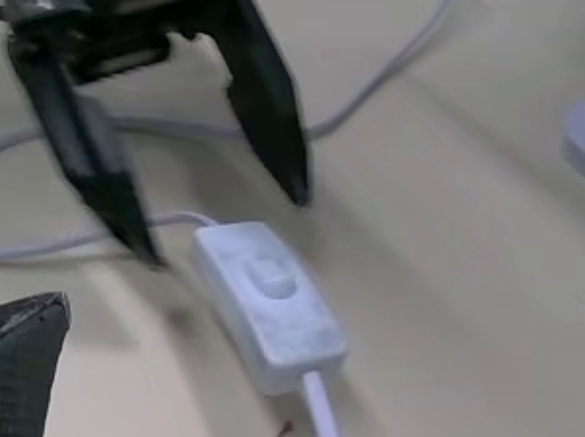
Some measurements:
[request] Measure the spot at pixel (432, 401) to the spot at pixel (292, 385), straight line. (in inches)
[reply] approximately 1.9 inches
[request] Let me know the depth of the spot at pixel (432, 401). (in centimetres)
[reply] approximately 23.4 centimetres
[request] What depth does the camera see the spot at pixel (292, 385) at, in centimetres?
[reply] approximately 21.4 centimetres
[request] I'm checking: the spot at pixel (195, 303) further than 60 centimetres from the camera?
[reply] nope
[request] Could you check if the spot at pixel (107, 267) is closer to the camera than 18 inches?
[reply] yep
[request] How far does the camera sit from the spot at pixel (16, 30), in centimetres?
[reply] approximately 21.8 centimetres
